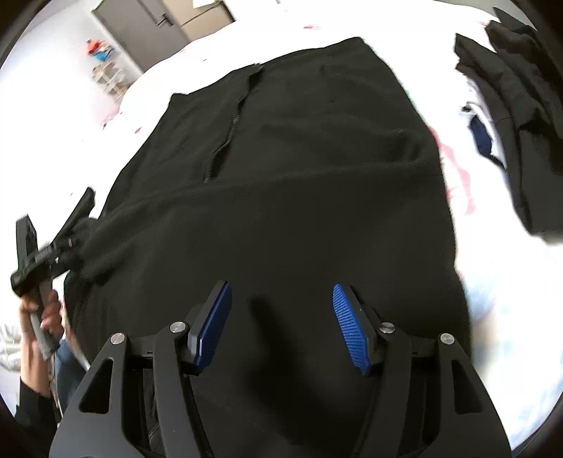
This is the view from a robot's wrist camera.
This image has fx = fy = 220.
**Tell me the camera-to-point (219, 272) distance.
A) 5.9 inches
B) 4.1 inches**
A)

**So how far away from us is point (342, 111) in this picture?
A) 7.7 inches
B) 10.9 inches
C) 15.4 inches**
A)

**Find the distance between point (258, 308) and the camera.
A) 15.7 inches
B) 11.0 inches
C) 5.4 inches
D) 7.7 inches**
C)

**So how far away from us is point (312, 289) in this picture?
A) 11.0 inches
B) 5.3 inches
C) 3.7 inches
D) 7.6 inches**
B)

